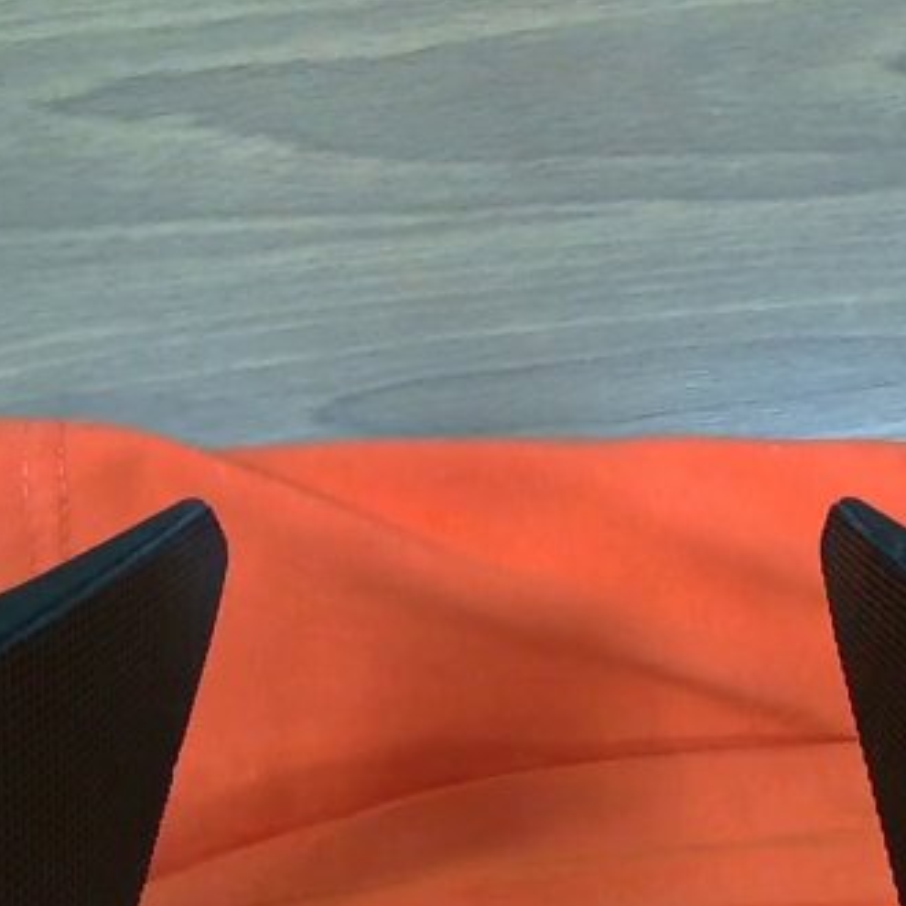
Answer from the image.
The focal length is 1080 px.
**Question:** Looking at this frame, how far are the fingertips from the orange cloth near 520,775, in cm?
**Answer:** 7.4

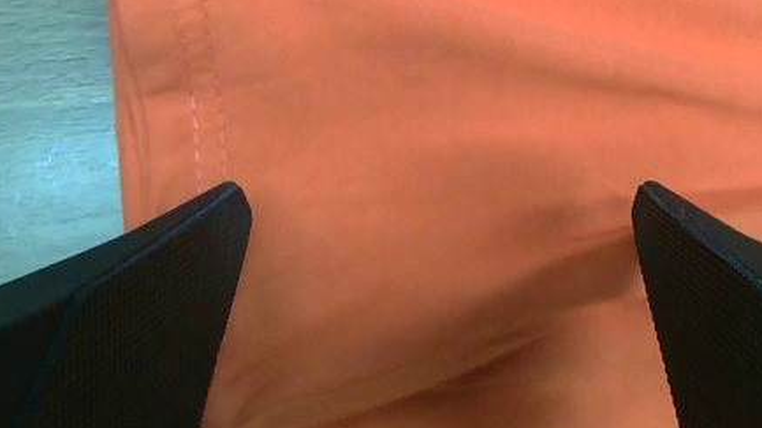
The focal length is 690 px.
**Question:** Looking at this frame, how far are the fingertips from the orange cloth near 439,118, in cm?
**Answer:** 2.6

